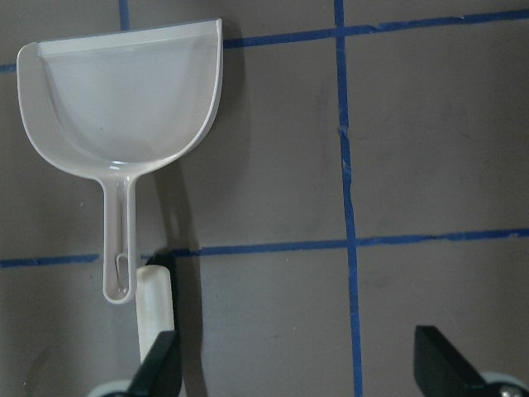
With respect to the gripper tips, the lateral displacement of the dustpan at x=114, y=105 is 7.6 inches to the left.
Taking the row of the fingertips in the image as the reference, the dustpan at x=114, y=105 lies above it.
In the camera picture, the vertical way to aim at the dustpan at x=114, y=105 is up.
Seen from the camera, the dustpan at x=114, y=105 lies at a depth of 17.9 inches.
